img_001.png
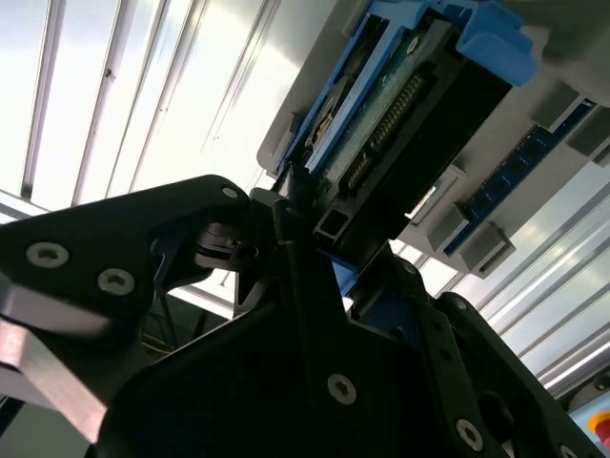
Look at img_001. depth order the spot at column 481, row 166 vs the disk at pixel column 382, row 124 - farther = the spot at column 481, row 166
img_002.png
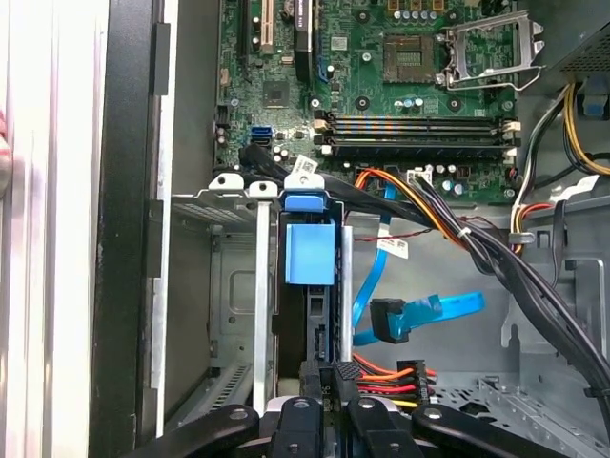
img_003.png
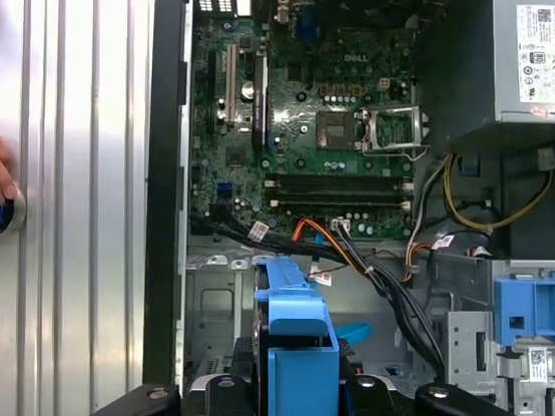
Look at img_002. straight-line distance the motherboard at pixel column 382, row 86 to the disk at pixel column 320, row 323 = 223 mm
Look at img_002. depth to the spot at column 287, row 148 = 308 mm
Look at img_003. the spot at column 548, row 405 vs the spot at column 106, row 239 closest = the spot at column 548, row 405
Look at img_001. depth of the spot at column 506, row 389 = 94 mm
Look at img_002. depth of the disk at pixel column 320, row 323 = 167 mm
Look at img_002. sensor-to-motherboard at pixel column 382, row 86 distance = 310 mm
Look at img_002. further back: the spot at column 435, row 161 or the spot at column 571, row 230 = the spot at column 435, row 161
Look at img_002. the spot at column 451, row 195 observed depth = 304 mm
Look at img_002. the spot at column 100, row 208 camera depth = 149 mm
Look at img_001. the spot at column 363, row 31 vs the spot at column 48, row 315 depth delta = 121 mm
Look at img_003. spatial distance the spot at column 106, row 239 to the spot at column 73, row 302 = 79 mm
